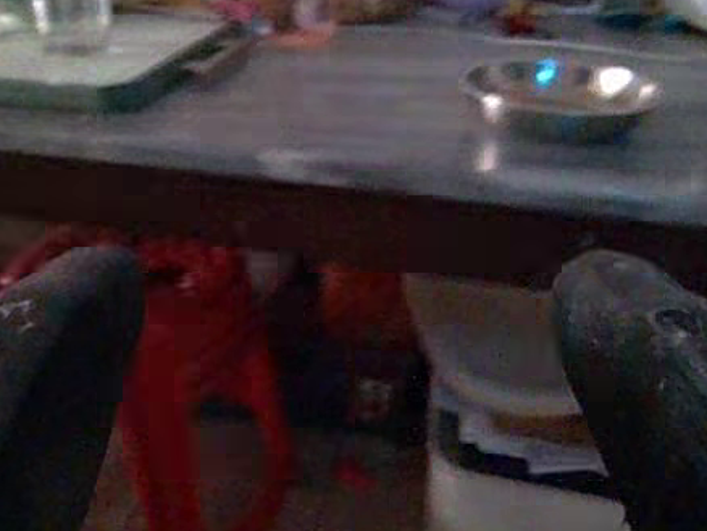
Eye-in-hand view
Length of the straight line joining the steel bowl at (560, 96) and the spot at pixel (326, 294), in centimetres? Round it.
62
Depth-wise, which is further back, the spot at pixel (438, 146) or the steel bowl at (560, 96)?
steel bowl at (560, 96)
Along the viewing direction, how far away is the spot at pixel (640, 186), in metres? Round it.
0.38
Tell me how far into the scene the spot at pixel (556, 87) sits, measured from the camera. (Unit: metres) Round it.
0.50
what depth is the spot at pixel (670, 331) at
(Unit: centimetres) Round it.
8
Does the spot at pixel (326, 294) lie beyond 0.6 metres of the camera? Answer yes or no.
yes
